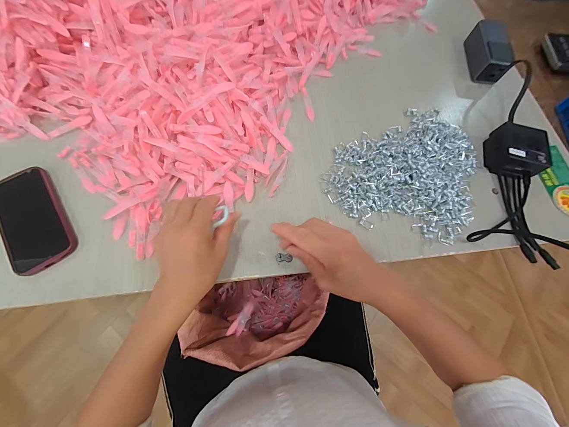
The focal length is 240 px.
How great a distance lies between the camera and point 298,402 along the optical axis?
0.954 ft

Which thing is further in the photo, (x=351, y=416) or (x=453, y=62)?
(x=453, y=62)

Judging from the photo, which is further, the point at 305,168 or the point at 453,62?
the point at 453,62

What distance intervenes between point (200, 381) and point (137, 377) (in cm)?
31.2

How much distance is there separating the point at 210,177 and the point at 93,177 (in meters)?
0.196

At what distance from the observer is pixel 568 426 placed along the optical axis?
2.978 feet

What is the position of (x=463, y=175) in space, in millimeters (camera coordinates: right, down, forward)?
(310, -65, 415)

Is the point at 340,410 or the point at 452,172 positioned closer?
the point at 340,410

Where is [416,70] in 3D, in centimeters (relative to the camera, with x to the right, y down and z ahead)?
(27.1, -29.4, 49.3)

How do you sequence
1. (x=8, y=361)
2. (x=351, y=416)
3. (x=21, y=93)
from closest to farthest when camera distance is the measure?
(x=351, y=416)
(x=21, y=93)
(x=8, y=361)

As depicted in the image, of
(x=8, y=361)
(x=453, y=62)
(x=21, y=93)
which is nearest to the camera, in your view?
(x=21, y=93)

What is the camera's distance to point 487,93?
0.488 m

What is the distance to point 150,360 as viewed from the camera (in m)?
0.262

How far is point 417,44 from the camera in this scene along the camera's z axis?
0.523m

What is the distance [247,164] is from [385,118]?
10.96 inches

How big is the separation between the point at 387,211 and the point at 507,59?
0.386 m

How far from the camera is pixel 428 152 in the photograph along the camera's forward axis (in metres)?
0.414

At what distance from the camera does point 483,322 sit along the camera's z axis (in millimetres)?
1037

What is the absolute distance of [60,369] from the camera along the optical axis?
91.8cm

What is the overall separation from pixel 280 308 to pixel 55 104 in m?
0.665

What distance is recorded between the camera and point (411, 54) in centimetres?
51.1

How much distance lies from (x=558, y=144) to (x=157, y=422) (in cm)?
94.4

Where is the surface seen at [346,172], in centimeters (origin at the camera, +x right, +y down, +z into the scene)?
(10.6, -7.1, 41.0)
